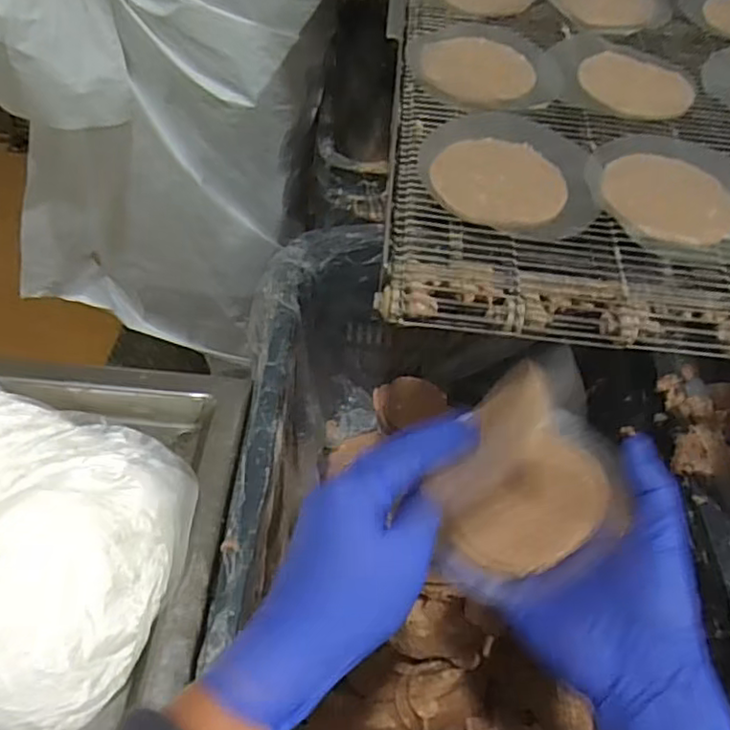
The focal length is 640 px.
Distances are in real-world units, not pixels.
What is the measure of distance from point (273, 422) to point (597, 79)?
0.366 m

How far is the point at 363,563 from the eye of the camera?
0.937 ft

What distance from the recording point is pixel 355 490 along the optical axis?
29.3 cm

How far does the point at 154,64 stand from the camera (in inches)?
27.14

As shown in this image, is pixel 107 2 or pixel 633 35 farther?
pixel 107 2

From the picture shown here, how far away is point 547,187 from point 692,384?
0.249 m

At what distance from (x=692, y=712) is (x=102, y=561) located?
13.74 inches

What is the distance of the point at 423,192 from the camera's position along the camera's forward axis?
0.400m

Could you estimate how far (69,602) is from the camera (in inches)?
16.23

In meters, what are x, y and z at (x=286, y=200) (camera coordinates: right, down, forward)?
(-0.100, -0.210, 0.823)

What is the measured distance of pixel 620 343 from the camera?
371 mm

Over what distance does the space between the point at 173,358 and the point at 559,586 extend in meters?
1.055

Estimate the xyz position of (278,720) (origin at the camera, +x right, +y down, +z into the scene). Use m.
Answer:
(-0.036, 0.146, 0.264)

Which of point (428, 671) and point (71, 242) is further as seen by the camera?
point (71, 242)

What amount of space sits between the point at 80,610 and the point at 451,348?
472mm

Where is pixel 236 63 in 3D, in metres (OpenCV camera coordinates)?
(-0.136, -0.318, 0.679)

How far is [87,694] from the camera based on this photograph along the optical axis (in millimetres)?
392

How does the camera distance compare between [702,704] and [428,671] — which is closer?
[702,704]

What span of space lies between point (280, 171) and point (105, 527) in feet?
1.616

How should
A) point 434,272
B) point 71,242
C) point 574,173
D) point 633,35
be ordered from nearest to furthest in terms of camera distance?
point 434,272 < point 574,173 < point 633,35 < point 71,242

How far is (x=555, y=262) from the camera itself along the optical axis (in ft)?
1.271

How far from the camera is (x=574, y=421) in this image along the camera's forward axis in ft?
1.293

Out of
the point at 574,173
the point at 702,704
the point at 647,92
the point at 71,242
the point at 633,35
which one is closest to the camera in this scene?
the point at 702,704
